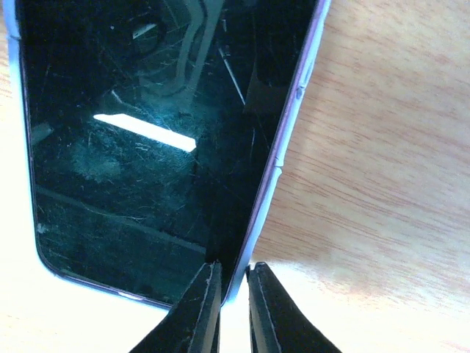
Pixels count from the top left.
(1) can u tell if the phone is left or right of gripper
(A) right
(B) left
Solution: B
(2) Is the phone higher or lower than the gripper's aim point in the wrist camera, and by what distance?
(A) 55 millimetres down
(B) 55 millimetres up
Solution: B
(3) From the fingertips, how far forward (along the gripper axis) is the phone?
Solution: 8 millimetres
